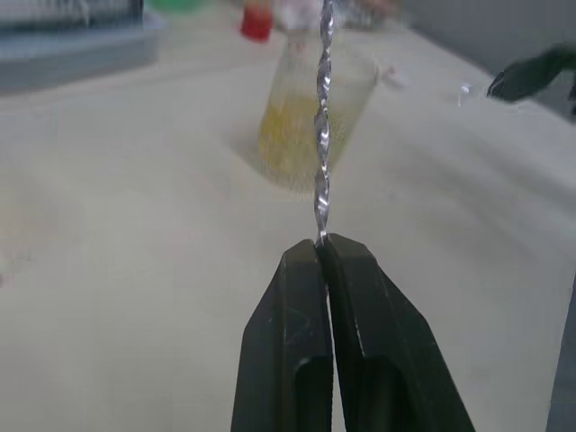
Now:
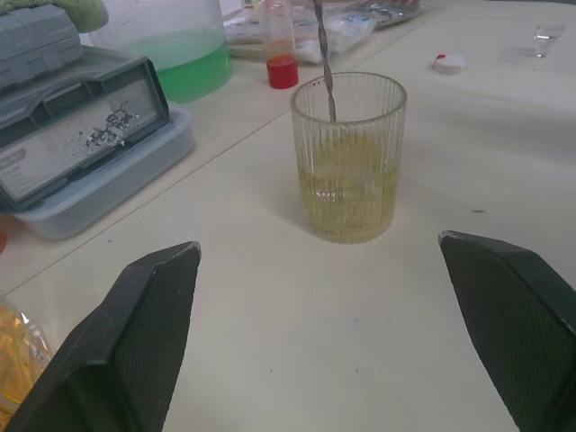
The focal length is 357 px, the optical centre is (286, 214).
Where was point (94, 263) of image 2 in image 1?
[23, 129]
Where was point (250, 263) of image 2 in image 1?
[195, 178]
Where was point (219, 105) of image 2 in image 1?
[186, 30]
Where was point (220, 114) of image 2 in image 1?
[186, 39]
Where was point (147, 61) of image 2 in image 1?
out of view
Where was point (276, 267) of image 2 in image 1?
[219, 189]
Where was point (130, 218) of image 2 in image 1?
[72, 100]
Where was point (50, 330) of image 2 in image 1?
out of view
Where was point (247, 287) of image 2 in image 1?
[188, 197]
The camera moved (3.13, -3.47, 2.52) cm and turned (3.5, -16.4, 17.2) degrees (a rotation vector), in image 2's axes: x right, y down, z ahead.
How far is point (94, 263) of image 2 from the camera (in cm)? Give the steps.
Match in image 1: (23, 129)
Lens distortion: small
Corrected for the turn = (23, 129) rotated by (-3.5, 16.4, -17.2) degrees = (148, 217)
Shift in x = 148 - 94 = 54 px
Pixels from centre = 148 - 286 = -138 px
Depth = (focal length * move right - pixels from centre * move ahead) / shift = (357 * 3.13 - (-138) * 2.52) / 54 = (1117.41 - (-347.76)) / 54 = 1465.17 / 54 = 27.1 cm
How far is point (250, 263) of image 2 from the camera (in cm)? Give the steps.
Match in image 1: (195, 178)
Lens distortion: small
Corrected for the turn = (195, 178) rotated by (-3.5, 16.4, -17.2) degrees = (295, 213)
Shift in y = 213 - 263 = -50 px
Pixels from centre = 213 - 214 = -1 px
Depth = (focal length * move down - pixels from centre * move ahead) / shift = (357 * (-3.47) - (-1) * 2.52) / (-50) = (-1238.79 - (-2.52)) / (-50) = -1236.27 / (-50) = 24.7 cm
